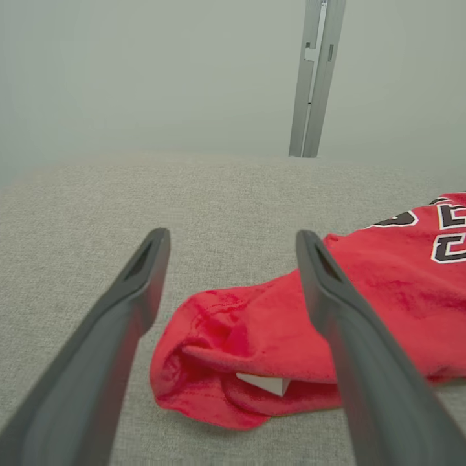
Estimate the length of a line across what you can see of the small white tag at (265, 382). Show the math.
Real size ≈ 2.8 cm
Edges: (237, 374), (286, 389)
Apparent size = √((286 − 237)² + (389 − 374)²) = 51 px
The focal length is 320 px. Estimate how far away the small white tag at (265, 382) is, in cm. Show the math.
Distance from the camera = focal length × real size / apparent size = 320 × 2.8 / 51 = 17.6 cm
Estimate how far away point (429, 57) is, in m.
0.681
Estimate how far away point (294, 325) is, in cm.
18.2
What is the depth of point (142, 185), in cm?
39.1
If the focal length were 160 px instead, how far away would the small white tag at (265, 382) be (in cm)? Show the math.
Distance from the camera = focal length × real size / apparent size = 160 × 2.8 / 51 = 8.8 cm
